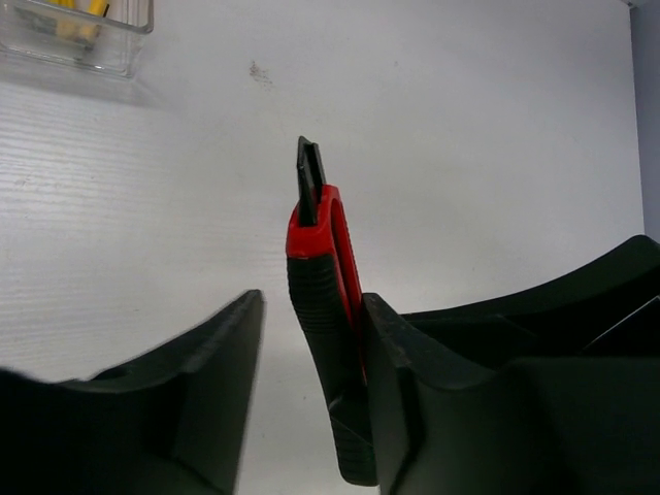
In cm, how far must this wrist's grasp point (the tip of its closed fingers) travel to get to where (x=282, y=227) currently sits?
15.8

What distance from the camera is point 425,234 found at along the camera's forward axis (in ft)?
1.222

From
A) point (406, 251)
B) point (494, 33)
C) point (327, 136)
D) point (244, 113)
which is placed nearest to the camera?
point (244, 113)

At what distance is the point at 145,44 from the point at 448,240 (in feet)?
0.964

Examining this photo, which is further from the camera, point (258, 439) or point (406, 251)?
point (406, 251)

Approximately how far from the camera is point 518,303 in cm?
15.5

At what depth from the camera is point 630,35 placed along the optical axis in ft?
2.025

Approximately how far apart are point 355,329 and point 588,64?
0.613 meters

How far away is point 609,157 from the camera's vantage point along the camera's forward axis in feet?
1.834

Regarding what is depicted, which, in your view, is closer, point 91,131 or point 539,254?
point 91,131

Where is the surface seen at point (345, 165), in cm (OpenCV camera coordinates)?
(1.7, -7.3, 33.3)

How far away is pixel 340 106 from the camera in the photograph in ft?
1.096

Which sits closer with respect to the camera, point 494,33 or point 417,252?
point 417,252

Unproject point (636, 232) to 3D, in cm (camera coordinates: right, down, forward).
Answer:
(45.7, -3.2, 58.5)

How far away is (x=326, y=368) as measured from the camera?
136mm

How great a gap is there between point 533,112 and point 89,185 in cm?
46.9

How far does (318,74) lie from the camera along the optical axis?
325mm

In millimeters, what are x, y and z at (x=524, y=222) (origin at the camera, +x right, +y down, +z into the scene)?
(222, -36, 449)

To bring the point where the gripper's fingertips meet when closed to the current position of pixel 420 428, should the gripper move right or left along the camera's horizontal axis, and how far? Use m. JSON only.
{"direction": "right", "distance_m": 0.020}

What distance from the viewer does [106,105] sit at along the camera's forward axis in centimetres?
24.6

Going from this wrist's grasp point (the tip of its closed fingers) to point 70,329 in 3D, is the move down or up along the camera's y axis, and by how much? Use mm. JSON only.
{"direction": "down", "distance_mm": 26}

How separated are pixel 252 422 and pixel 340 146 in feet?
0.725

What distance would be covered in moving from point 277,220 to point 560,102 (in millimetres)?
424

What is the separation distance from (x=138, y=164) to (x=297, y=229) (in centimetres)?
18.5

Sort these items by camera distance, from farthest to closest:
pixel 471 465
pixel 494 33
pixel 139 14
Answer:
1. pixel 494 33
2. pixel 139 14
3. pixel 471 465

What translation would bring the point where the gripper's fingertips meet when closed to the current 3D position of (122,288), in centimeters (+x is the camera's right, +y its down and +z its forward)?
(-11.9, 0.4, 9.5)

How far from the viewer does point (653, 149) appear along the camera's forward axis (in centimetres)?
63.8
